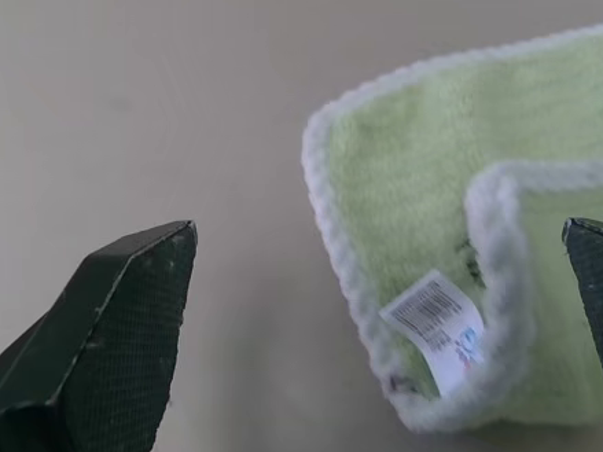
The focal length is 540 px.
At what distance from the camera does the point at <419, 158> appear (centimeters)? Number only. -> 15.1
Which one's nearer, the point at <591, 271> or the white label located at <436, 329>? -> point at <591, 271>
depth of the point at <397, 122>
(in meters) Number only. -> 0.159
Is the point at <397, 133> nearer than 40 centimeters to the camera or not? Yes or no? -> Yes.
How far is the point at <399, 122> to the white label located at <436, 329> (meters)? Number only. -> 0.064
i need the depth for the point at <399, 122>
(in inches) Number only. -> 6.3
